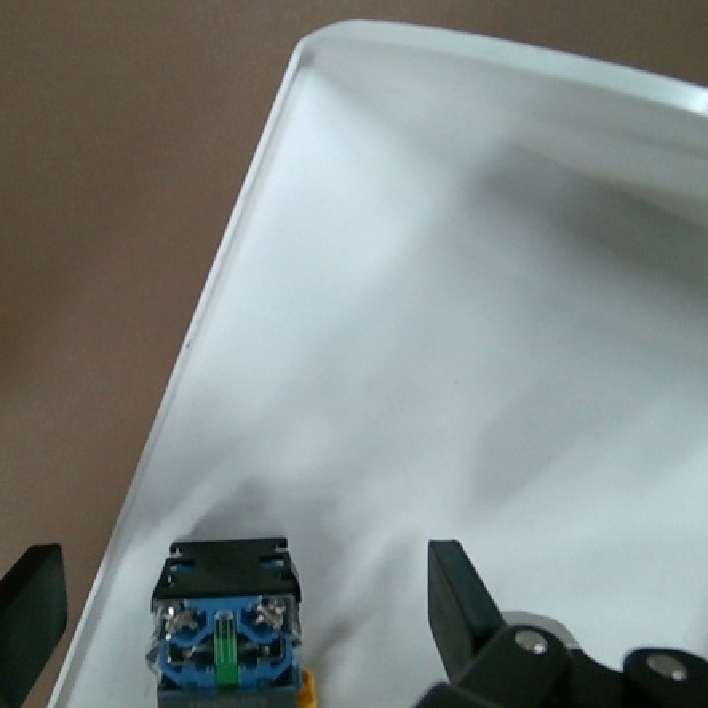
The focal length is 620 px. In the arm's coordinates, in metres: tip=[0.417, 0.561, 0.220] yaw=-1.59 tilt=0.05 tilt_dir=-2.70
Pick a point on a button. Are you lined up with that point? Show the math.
Button: pixel (227, 612)
Going straight down, the gripper lands at: (245, 551)
Offset right in the image ≈ -0.005 m
Offset up in the image ≈ -0.010 m
Image right, in the arm's axes = (cos(yaw), sin(yaw)) = (cos(-1.59), sin(-1.59)) = (-0.019, -1.000)
Image up, in the arm's axes = (-sin(yaw), cos(yaw)) = (1.000, -0.019)
Move = offset right · image right + offset up · image up = -0.005 · (-0.019, -1.000) + (-0.010) · (1.000, -0.019) = (-0.010, 0.005) m
Target = tip + move = (0.417, 0.561) + (-0.010, 0.005) = (0.407, 0.566) m
Length of the move = √((-0.010)² + 0.005²) = 0.011 m
Lined up (within 0.02 m)? 0.011 < 0.02, so yes
